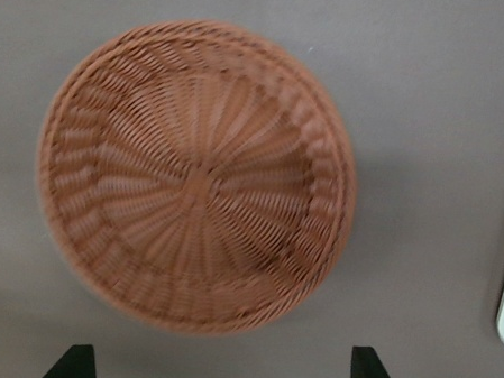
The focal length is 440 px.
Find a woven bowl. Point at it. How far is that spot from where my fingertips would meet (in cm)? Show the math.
Where the fingertips would meet: at (226, 352), depth ≈ 16.3 cm
Woven bowl: at (196, 174), depth ≈ 43.4 cm
Forward = object depth − fingertip depth = 43.4 − 16.3 = 27.1 cm
Right of the fingertips ≈ -5.0 cm
Down from the fingertips ≈ -9.1 cm
Straight-line distance = √(forward² + right² + down²) = √(27.1² + (-5.0)² + (-9.1)²) = 29.0 cm
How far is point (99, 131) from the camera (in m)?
0.42
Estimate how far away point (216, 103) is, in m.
0.41
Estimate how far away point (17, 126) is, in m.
0.45
